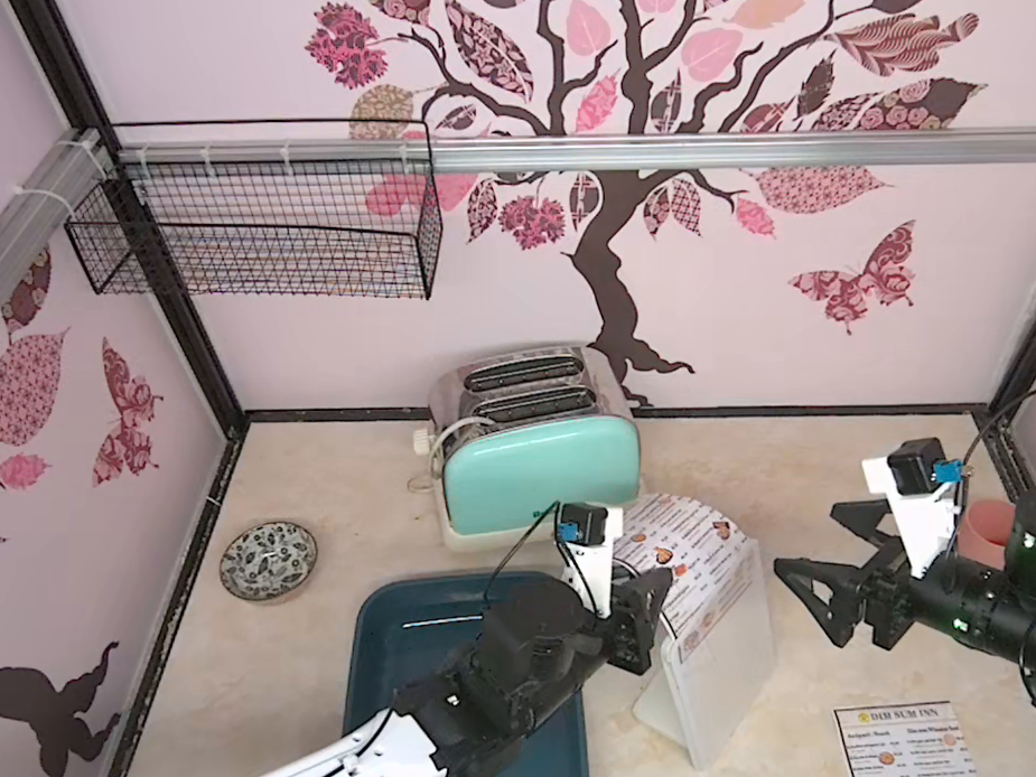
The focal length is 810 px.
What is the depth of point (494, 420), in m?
0.99
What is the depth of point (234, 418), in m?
1.24
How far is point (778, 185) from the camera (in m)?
1.02
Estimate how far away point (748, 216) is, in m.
1.05
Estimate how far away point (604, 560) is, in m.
0.67
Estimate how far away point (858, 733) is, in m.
0.91
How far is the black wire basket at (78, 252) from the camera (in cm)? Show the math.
Opposite edges: (65, 213), (91, 292)
True size: about 8.3 cm
Size in pixels = sqrt((91 - 65)^2 + (292 - 213)^2) = 83 px
Distance from the camera = focal length * true size / size in pixels = 810 * 8.3 / 83 = 81.0 cm
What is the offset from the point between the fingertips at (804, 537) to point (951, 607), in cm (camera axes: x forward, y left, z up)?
-10.1, -7.5, -4.2
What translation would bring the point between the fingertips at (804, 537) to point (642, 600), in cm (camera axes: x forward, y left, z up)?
2.6, 13.1, -5.5
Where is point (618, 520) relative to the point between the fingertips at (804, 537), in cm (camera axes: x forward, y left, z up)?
1.0, 15.1, 1.4
